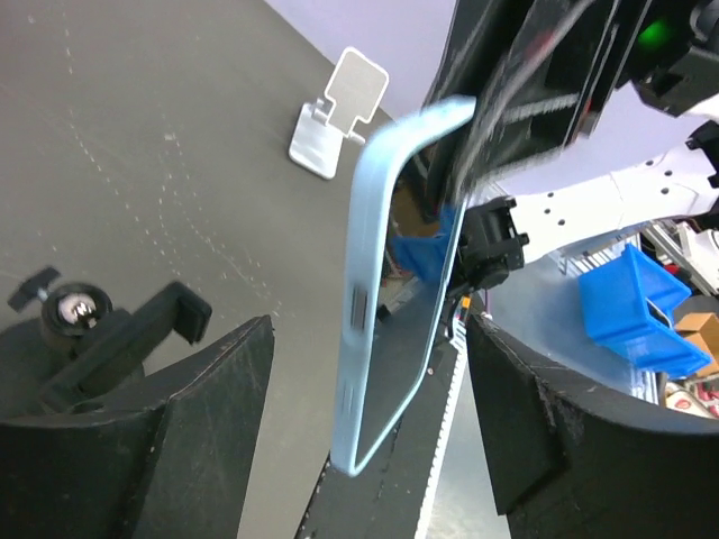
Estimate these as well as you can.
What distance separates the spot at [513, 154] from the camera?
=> 180 mm.
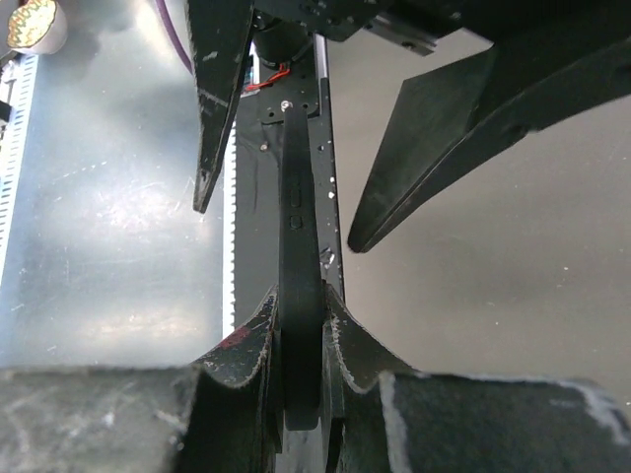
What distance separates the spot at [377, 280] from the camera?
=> 368 mm.
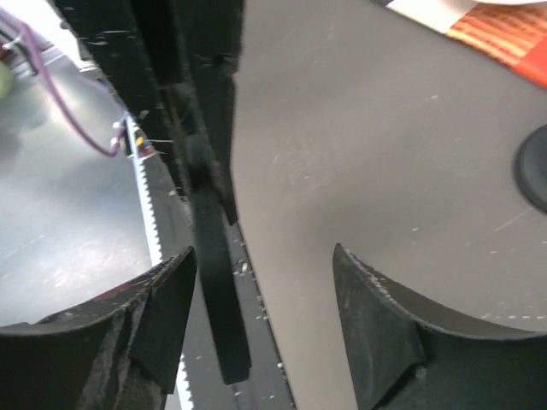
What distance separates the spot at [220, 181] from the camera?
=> 150 mm.
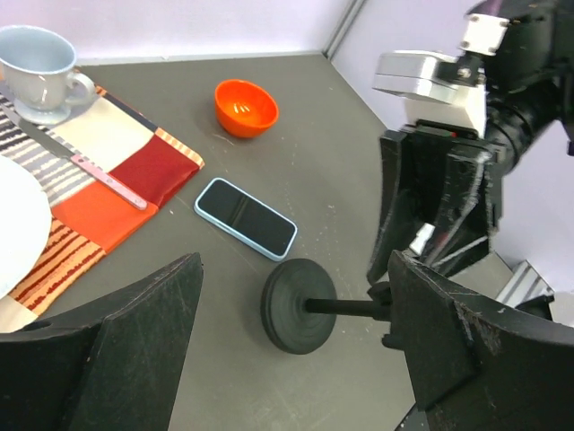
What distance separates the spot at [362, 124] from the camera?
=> 819 mm.
